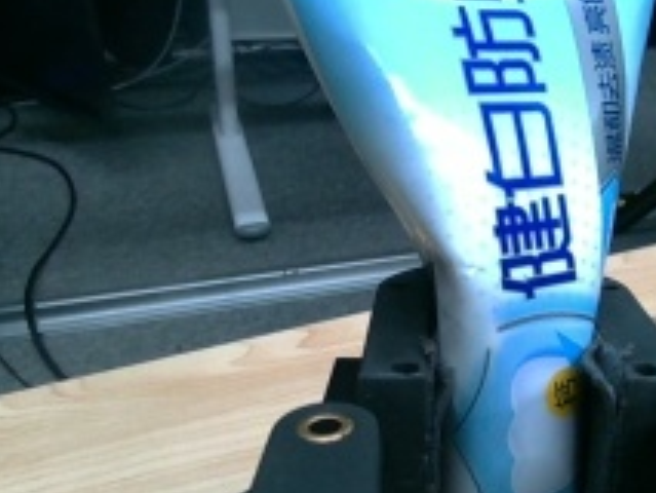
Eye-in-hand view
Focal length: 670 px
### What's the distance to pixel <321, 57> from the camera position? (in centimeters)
About 8.6 cm.

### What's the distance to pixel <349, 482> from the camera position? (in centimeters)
About 6.2 cm.

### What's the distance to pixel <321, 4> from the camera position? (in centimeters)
About 8.3 cm.

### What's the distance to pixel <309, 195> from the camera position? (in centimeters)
About 152.0 cm.

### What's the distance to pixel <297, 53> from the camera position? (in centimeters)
About 198.5 cm.

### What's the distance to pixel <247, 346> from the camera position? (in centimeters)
About 39.6 cm.

